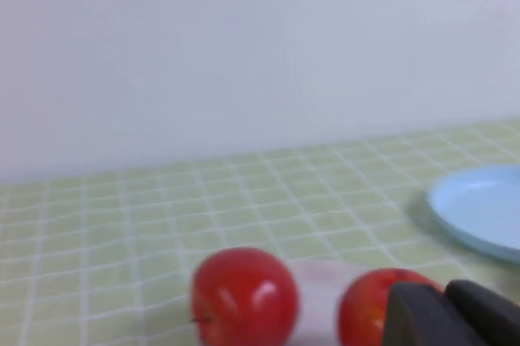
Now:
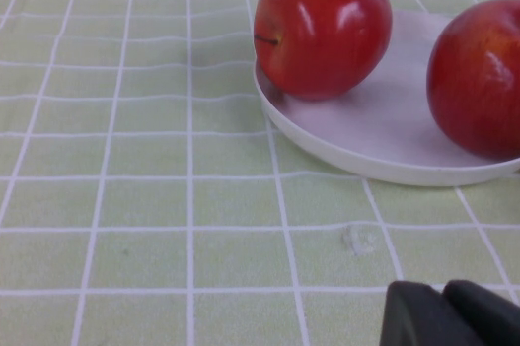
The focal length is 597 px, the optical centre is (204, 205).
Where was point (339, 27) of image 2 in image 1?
[259, 306]
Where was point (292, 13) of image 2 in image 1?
[219, 298]
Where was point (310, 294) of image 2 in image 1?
out of view
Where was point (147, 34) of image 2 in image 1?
[102, 309]
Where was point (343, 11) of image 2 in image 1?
[259, 293]
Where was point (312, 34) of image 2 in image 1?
[238, 315]
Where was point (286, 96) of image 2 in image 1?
out of view
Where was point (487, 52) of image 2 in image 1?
[374, 320]
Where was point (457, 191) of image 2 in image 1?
out of view
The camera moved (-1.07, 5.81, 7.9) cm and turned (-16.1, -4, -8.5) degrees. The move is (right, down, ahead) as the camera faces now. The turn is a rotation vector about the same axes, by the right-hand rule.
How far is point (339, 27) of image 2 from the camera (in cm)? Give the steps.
Same point in image 1: (259, 306)
Lens distortion: small
Corrected for the turn = (259, 306) rotated by (16.1, 4, 8.5) degrees = (298, 148)
Disparity in y = 148 - 27 = 121 px
Pixels from centre = 148 - 205 = -57 px
Depth = (focal length * move down - pixels from centre * move ahead) / disparity = (597 * 5.81 - (-57) * 7.9) / 121 = (3468.57 - (-450.3)) / 121 = 3918.87 / 121 = 32.4 cm
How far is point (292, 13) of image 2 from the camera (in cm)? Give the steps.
Same point in image 1: (219, 298)
Lens distortion: small
Corrected for the turn = (219, 298) rotated by (16.1, 4, 8.5) degrees = (259, 134)
Disparity in y = 134 - 13 = 121 px
Pixels from centre = 134 - 205 = -71 px
Depth = (focal length * move down - pixels from centre * move ahead) / disparity = (597 * 5.81 - (-71) * 7.9) / 121 = (3468.57 - (-560.9)) / 121 = 4029.47 / 121 = 33.3 cm
